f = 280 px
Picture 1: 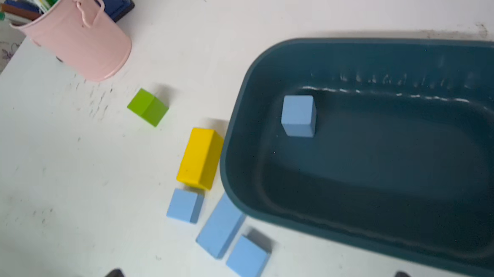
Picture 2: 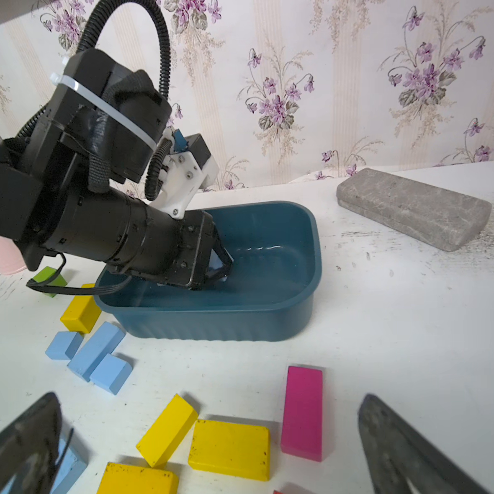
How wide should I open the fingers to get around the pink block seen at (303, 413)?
1.2 inches
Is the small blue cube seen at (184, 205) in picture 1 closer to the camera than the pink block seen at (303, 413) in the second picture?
no
